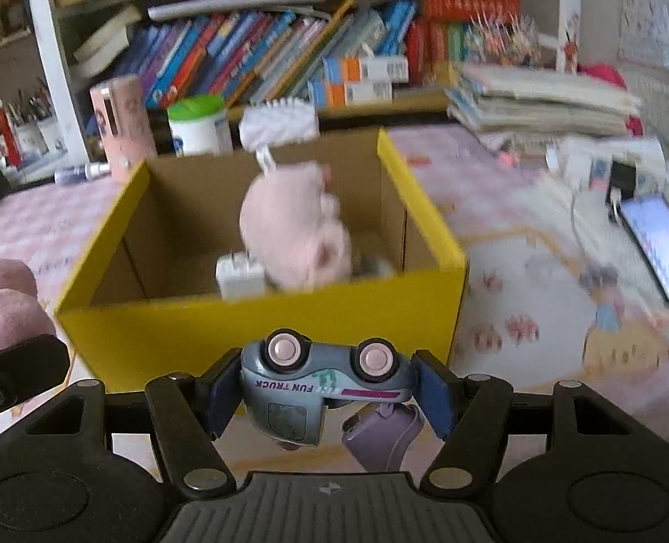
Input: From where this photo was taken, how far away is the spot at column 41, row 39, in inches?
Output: 20 inches
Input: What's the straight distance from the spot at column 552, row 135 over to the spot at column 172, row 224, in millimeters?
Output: 548 millimeters
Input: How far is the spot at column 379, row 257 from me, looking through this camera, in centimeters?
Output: 42 centimeters
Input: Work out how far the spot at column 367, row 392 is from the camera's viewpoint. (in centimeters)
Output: 12 centimeters
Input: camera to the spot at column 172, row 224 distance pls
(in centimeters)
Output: 42 centimeters
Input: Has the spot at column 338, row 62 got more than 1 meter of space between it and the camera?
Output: no
